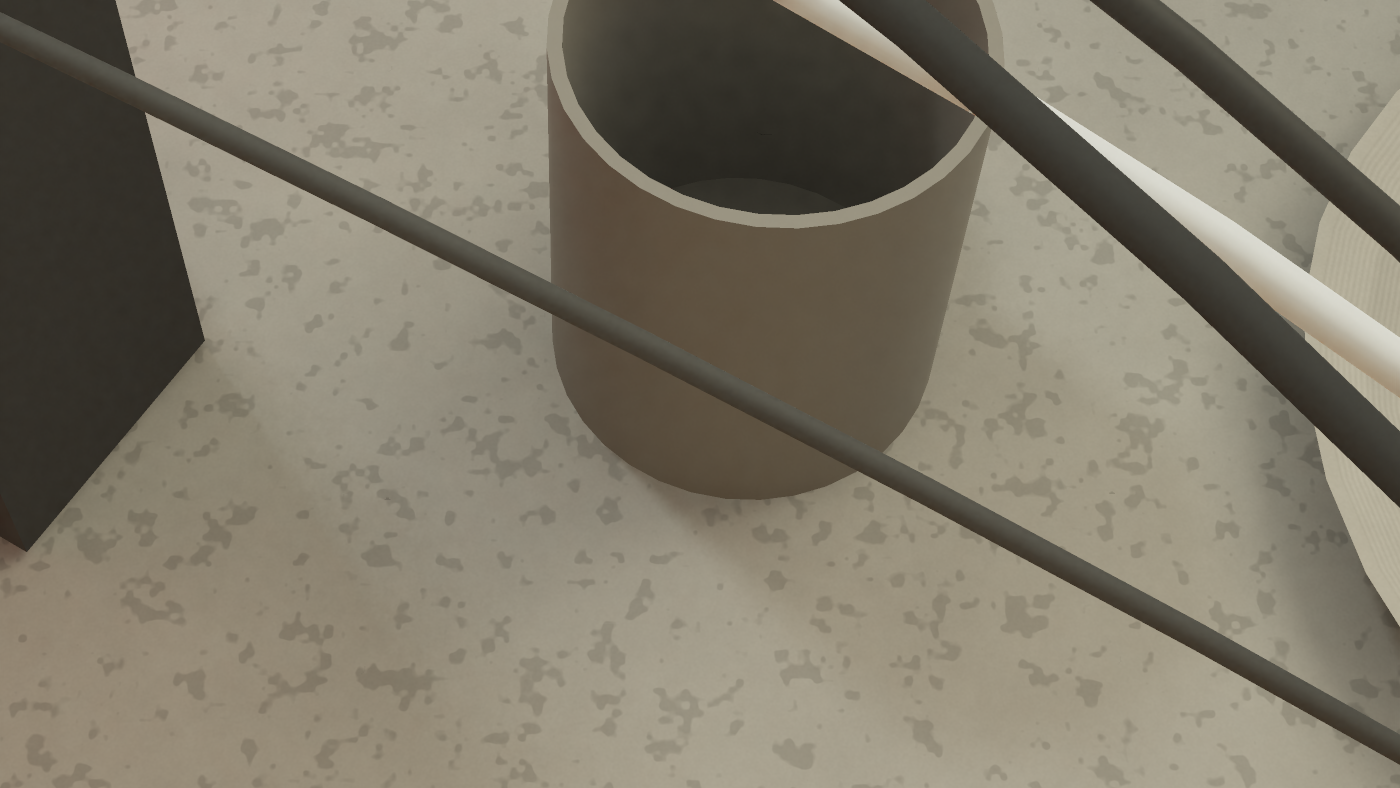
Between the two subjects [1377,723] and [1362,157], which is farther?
[1362,157]

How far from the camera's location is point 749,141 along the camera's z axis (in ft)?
1.786

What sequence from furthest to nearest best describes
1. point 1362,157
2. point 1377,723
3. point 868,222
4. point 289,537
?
point 1362,157
point 289,537
point 868,222
point 1377,723

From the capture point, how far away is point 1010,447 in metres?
0.526

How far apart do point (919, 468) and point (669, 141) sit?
0.096m

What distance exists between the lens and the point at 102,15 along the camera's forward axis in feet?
1.397

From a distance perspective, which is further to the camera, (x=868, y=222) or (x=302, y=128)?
(x=302, y=128)

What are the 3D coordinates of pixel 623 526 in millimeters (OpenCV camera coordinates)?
(-17, 29, 511)

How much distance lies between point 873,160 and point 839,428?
7.1 cm

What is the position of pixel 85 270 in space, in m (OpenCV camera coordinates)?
(-0.124, -0.025, 0.465)

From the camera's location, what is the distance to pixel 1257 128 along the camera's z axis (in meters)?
0.273

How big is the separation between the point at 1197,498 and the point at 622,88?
0.523 ft

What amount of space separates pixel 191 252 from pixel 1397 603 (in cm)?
28.4

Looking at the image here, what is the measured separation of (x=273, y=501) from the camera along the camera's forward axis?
0.511m

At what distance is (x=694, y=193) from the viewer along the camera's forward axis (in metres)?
0.554

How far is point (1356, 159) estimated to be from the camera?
54.4 cm

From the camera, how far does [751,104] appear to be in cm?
53.2

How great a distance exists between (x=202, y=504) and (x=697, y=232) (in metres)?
0.146

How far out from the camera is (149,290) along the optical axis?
1.618 feet

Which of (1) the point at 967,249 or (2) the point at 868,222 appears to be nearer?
(2) the point at 868,222

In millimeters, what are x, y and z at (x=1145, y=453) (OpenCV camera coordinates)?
(102, 14, 527)

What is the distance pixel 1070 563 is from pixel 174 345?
1.000 ft

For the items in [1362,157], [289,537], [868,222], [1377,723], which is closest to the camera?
[1377,723]
